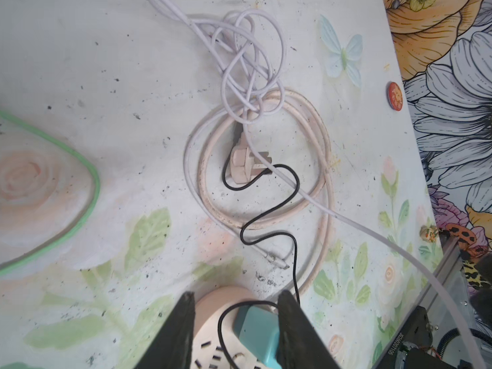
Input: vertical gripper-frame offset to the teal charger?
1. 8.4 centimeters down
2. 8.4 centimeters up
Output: 1
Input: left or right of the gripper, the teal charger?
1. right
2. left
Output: 1
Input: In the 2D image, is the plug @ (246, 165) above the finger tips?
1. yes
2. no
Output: 1
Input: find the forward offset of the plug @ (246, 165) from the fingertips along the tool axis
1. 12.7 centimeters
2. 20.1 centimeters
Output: 1
